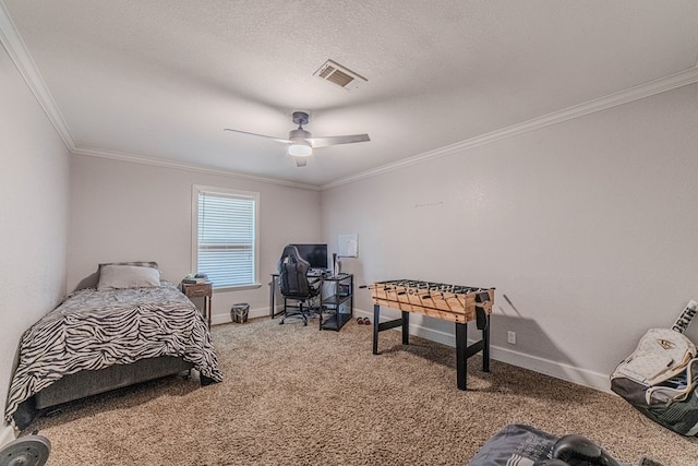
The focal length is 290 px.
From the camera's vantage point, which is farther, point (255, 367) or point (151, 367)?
point (255, 367)

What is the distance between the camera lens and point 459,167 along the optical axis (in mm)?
3594

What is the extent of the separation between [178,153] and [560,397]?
4.90 meters

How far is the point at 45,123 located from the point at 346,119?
2.71 meters

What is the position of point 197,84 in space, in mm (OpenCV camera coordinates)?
(-1160, -1139, 2262)

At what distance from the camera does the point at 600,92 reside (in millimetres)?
2389

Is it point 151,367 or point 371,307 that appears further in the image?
point 371,307

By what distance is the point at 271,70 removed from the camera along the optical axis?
6.82 feet

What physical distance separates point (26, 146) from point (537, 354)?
4664 mm

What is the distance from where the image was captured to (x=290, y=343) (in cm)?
375

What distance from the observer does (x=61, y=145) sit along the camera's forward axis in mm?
3260

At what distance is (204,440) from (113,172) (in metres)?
3.71

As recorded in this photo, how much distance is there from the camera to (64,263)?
351 centimetres

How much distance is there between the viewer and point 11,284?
1916 mm

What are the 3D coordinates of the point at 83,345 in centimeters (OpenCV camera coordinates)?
(-202, 86, 224)

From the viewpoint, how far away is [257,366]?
3049mm

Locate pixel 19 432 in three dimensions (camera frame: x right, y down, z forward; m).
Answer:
(-2.22, 1.34, 1.98)

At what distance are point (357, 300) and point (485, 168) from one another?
9.61 feet

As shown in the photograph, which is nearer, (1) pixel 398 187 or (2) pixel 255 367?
(2) pixel 255 367

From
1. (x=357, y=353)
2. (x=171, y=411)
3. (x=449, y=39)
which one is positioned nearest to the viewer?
(x=449, y=39)

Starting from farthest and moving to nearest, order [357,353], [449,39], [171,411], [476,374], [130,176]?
[130,176] > [357,353] > [476,374] > [171,411] > [449,39]

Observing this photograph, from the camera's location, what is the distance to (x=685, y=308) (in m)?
2.12

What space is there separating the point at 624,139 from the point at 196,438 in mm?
3934
